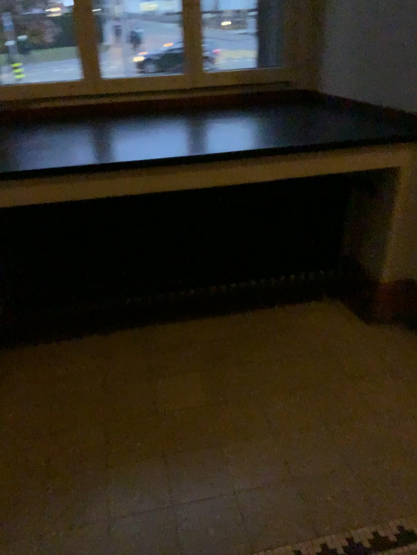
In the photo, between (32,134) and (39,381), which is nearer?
(39,381)

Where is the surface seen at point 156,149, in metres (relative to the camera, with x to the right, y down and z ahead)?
(-0.23, -0.54, 2.05)

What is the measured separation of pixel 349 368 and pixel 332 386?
146 mm

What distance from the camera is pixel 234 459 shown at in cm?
160

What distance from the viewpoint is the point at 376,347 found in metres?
2.12

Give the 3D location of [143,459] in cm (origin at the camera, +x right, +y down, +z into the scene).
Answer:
(-22, 66, 162)

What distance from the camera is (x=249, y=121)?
269cm

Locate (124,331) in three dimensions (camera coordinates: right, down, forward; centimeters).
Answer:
(-41, 30, 229)

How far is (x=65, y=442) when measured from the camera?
5.57 feet

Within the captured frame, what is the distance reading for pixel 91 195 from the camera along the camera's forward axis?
68.1 inches

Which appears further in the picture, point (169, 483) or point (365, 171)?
point (365, 171)

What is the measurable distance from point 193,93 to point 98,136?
0.61 metres

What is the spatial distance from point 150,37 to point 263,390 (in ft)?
6.14

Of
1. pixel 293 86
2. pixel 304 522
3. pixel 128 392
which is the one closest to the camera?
pixel 304 522

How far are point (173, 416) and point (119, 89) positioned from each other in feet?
5.63

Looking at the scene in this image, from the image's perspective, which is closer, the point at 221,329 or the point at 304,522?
the point at 304,522

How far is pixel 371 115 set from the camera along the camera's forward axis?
7.23 ft

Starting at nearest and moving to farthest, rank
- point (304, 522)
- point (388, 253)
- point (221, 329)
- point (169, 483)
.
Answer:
point (304, 522) → point (169, 483) → point (388, 253) → point (221, 329)

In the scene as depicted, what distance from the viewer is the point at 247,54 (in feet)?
10.4

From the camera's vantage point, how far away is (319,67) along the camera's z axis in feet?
8.26

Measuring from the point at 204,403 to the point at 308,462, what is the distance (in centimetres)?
46

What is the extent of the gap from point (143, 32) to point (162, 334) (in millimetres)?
1560

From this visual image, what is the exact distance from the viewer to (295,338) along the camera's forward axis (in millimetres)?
2197
